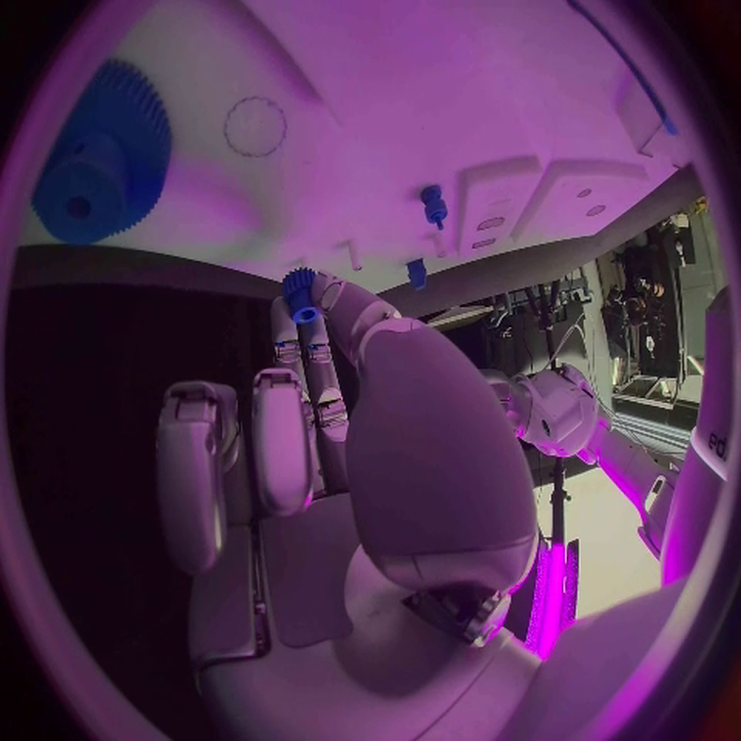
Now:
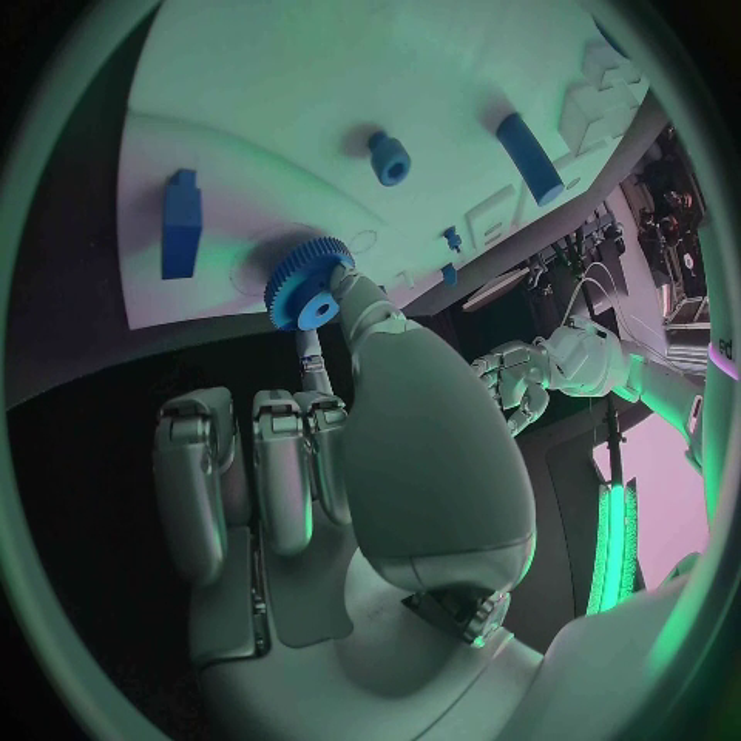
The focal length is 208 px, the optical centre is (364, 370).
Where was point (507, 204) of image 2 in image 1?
[522, 184]
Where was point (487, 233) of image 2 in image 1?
[480, 227]
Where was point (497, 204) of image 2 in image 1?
[513, 175]
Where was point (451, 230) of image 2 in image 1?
[437, 190]
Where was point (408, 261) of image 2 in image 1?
[359, 222]
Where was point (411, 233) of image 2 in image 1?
[367, 158]
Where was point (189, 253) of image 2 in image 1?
moved
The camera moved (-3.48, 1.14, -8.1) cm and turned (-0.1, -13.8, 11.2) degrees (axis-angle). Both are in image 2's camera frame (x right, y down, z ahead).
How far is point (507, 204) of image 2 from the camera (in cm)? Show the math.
Same point in image 1: (522, 184)
Lens distortion: too large to triangulate
Depth ~ 14.6 cm
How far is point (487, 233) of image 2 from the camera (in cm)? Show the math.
Same point in image 1: (480, 227)
Lens distortion: too large to triangulate
Depth ~ 19.7 cm
